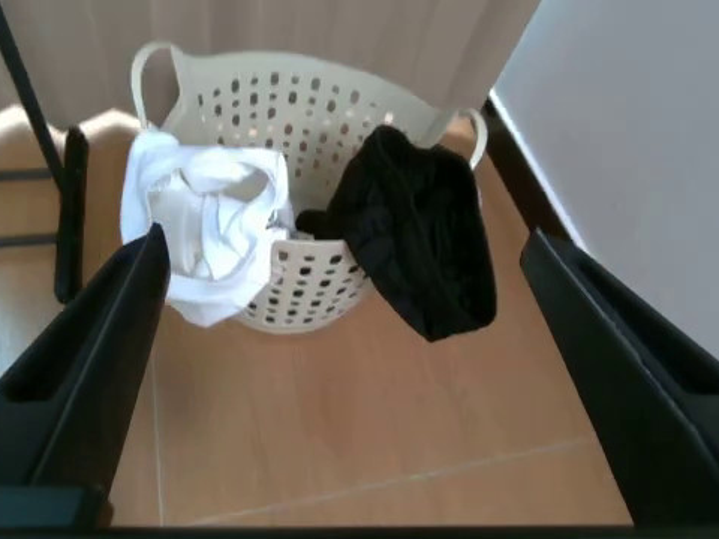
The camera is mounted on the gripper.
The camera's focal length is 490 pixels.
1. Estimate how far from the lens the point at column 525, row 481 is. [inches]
approx. 32 inches
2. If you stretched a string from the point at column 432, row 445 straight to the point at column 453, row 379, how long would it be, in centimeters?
approx. 12 centimeters
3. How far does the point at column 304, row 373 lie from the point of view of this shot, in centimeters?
approx. 80 centimeters
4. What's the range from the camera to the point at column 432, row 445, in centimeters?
approx. 81 centimeters
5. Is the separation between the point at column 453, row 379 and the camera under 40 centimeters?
no
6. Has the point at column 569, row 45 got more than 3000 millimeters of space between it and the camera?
no
